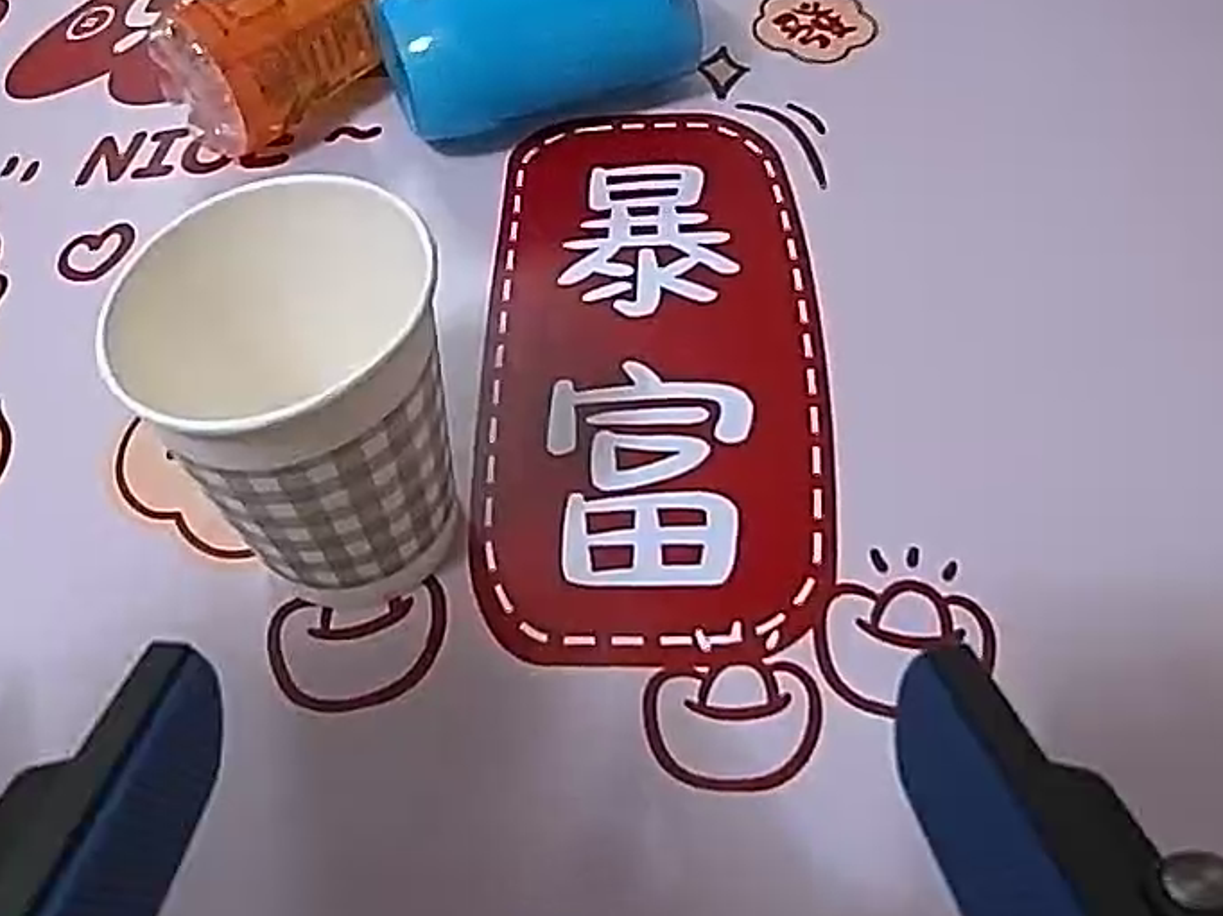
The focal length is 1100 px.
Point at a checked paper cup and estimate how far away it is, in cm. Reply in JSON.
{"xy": [269, 332], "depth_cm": 25.2}
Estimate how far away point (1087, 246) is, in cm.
31.9
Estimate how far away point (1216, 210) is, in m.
0.325
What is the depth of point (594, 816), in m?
0.222
